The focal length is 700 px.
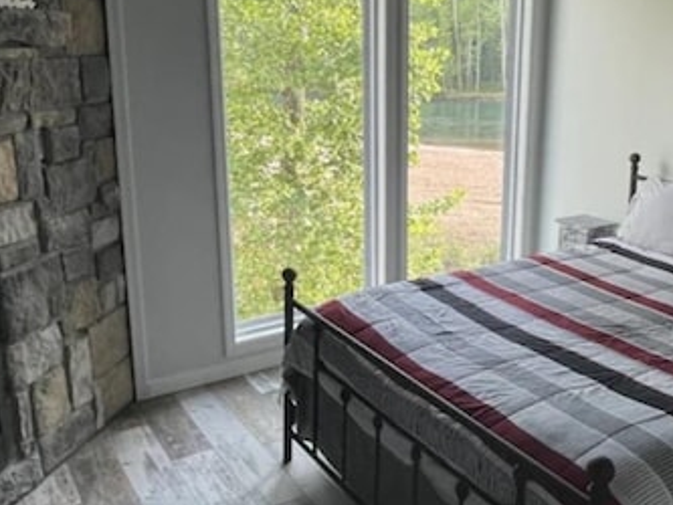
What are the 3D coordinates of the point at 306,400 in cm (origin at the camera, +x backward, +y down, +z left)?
(-267, 56, 11)

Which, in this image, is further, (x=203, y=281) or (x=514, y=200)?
(x=514, y=200)

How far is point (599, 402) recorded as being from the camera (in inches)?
73.2

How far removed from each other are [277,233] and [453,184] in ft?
3.93

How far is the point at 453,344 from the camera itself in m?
2.28

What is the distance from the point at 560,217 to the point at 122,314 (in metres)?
2.59

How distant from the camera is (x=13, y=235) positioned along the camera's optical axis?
2.60 m

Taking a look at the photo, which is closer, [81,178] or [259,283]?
[81,178]

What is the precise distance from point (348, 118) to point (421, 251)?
0.95 m

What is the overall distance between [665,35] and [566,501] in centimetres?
284

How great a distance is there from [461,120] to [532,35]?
663mm

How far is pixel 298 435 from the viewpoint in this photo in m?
2.74

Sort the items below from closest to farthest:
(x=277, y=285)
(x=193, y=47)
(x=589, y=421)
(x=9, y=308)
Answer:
(x=589, y=421), (x=9, y=308), (x=193, y=47), (x=277, y=285)

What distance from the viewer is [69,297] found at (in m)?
2.90

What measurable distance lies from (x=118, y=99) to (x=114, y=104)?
25 mm

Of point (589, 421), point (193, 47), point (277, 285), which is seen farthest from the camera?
point (277, 285)

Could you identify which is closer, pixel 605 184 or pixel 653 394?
pixel 653 394

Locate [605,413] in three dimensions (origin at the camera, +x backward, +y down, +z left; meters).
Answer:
(-1.80, 0.42, -0.71)

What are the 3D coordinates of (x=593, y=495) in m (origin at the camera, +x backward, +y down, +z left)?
(-1.41, 0.50, -0.53)

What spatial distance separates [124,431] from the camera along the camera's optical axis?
10.3ft

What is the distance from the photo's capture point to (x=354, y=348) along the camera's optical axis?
2305 millimetres

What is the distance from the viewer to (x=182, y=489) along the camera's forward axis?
2709mm

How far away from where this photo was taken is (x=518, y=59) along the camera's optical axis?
4.17m
